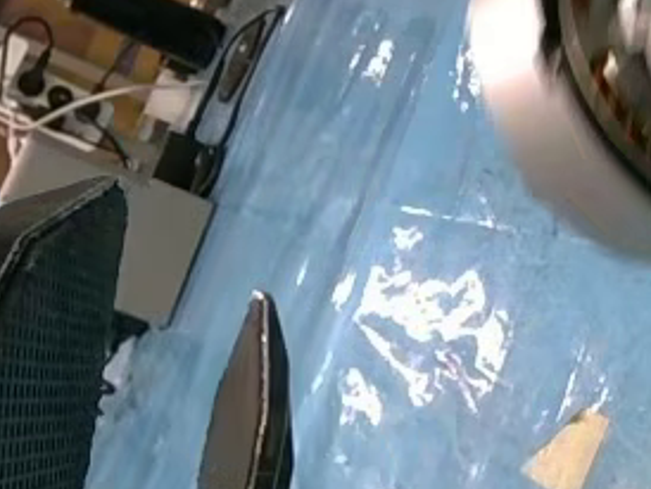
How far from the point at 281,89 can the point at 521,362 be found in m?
0.517

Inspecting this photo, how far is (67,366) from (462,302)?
254 mm

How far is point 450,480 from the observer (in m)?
0.295

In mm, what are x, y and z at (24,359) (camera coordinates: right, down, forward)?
(-24, 9, 75)

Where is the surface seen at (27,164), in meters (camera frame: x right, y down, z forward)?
(-0.247, -0.066, 0.773)

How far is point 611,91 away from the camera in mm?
136

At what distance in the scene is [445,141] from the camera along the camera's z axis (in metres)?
0.396

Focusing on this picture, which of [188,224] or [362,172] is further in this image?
[188,224]

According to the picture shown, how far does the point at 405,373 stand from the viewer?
34.9 cm

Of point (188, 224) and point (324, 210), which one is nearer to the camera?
point (324, 210)

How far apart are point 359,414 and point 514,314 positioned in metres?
0.101

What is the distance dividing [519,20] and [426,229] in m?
0.239

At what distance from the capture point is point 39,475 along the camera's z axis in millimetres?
79

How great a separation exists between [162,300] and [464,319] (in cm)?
47.3

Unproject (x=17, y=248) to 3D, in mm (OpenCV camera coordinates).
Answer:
(-26, 0, 78)

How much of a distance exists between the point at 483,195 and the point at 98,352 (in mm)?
261

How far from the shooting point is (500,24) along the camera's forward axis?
0.491ft

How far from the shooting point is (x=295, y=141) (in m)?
0.642

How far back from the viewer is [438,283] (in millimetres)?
351

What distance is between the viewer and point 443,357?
1.079ft
